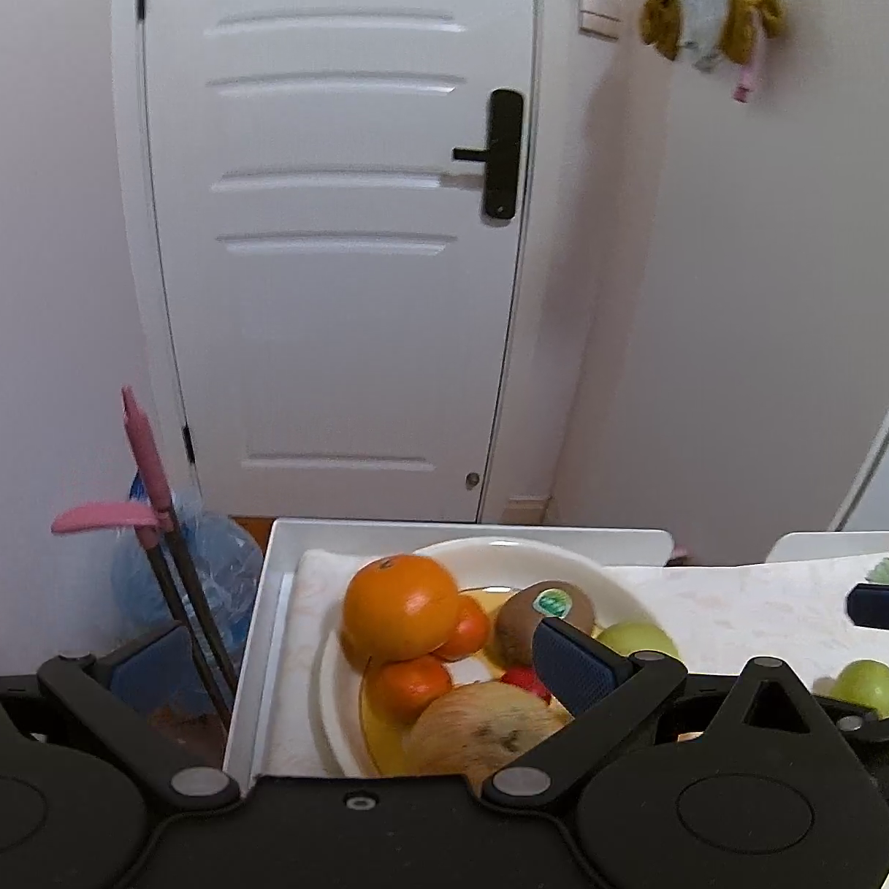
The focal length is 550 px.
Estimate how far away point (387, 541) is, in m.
0.340
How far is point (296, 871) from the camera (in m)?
0.047
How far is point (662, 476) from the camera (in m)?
0.834
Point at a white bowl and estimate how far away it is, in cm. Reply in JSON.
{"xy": [480, 563], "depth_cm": 32.8}
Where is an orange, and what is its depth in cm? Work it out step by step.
Position in the image: (403, 600)
Edges: (343, 608), (458, 608)
Apparent size = 458 - 343 = 115 px
Actual size ≈ 5.4 cm
Depth = focal length · actual size / apparent size = 550 · 5.4 / 115 = 25.8 cm
